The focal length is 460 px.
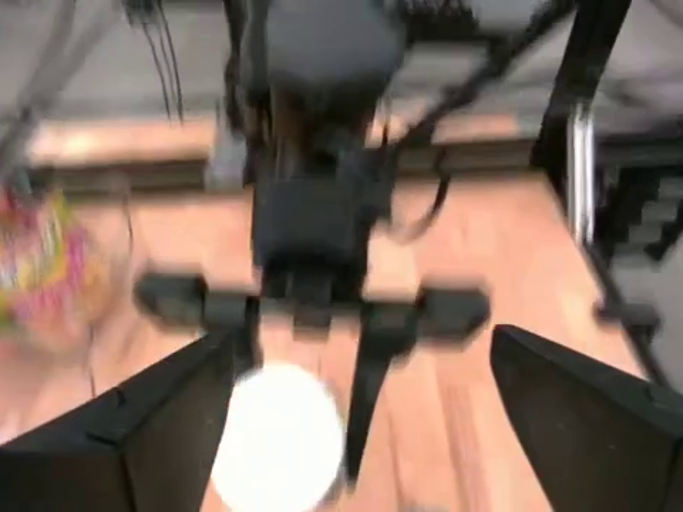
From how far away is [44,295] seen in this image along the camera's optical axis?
40.5cm

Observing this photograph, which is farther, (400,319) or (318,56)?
(400,319)

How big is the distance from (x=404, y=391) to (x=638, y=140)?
0.47 m

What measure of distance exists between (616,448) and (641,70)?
2.67 meters

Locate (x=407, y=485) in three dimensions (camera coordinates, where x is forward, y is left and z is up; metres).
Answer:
(0.362, -0.052, -0.180)

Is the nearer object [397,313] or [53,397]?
[397,313]

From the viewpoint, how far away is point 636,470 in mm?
66

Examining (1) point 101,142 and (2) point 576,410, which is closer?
(2) point 576,410

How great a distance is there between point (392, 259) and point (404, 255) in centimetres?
1.5

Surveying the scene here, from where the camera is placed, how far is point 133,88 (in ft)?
7.94

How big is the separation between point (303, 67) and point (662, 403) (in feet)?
0.57

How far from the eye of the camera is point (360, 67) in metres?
0.20

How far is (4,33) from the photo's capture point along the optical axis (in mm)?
2995

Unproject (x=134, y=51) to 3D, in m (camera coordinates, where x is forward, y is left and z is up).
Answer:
(2.708, 1.250, 1.232)

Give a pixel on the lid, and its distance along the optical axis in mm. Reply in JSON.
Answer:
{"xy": [278, 437], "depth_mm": 150}

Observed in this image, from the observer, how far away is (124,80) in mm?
2489

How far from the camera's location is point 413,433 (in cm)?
38.9

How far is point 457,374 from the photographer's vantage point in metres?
0.42
